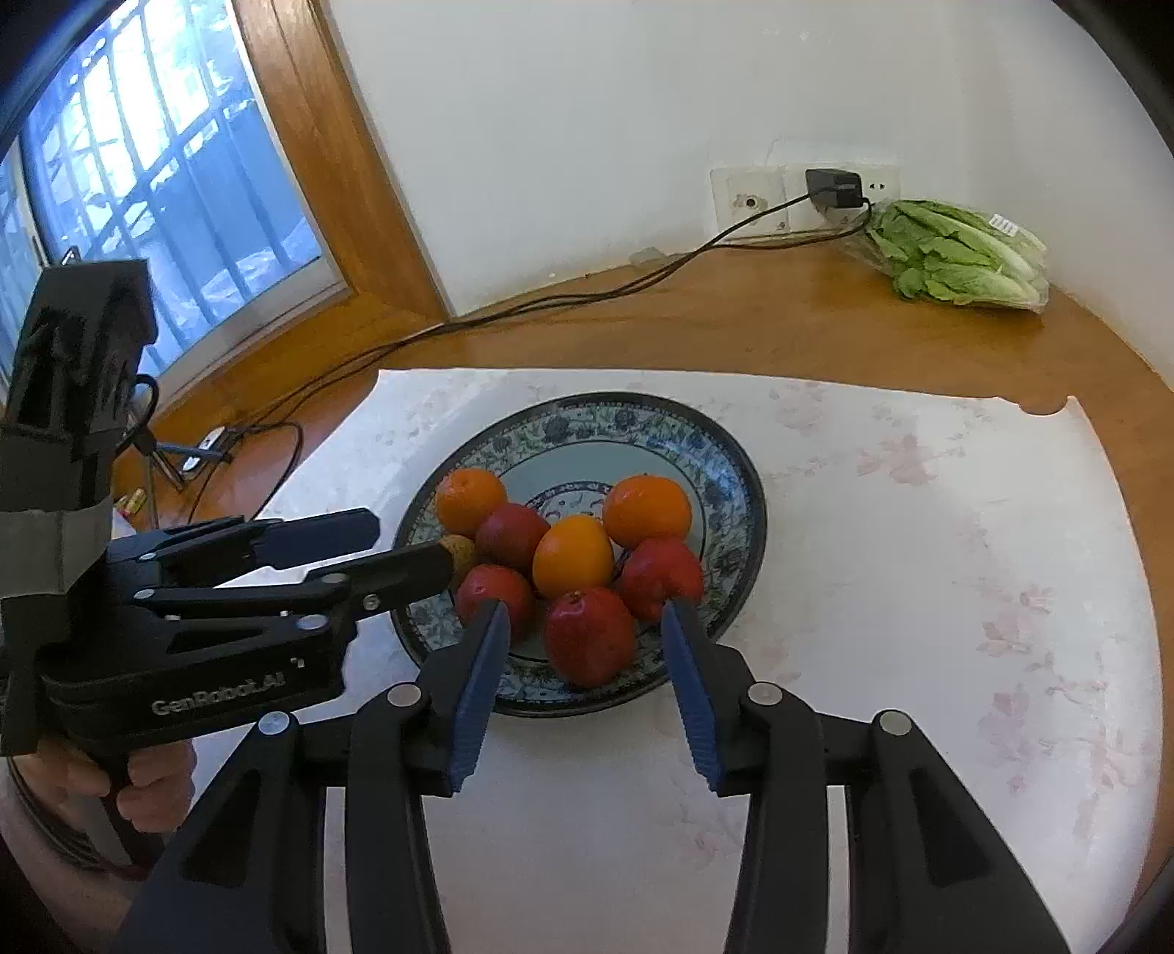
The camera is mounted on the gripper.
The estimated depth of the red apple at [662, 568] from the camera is 6 inches.
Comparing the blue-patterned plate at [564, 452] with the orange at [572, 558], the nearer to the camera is the orange.
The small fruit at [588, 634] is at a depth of 6 inches.
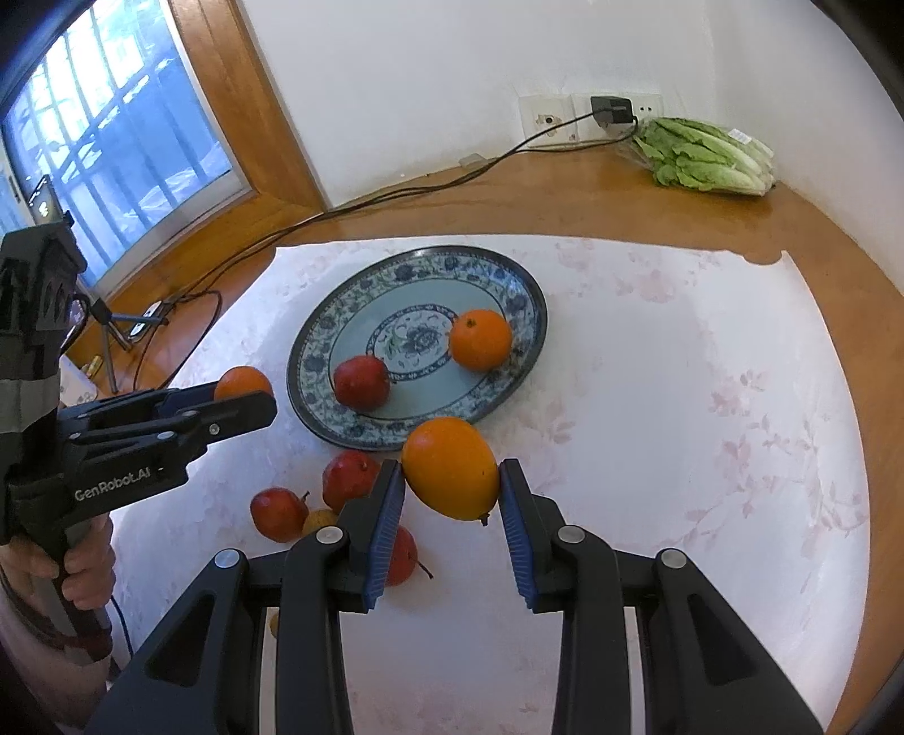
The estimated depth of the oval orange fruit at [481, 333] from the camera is 7 inches.
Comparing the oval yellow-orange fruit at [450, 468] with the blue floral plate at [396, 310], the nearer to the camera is the oval yellow-orange fruit.
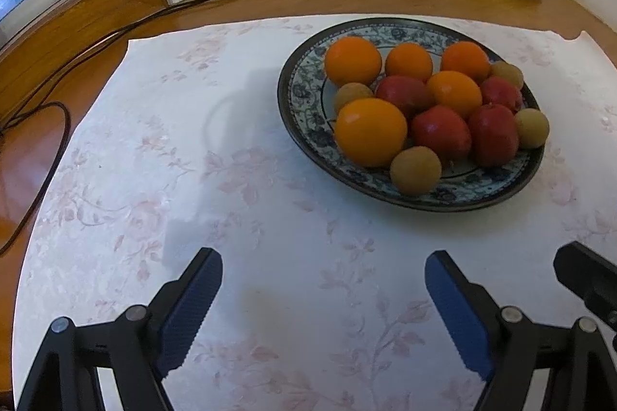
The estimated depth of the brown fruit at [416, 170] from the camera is 5 inches.
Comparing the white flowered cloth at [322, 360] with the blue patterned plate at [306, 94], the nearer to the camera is the white flowered cloth.
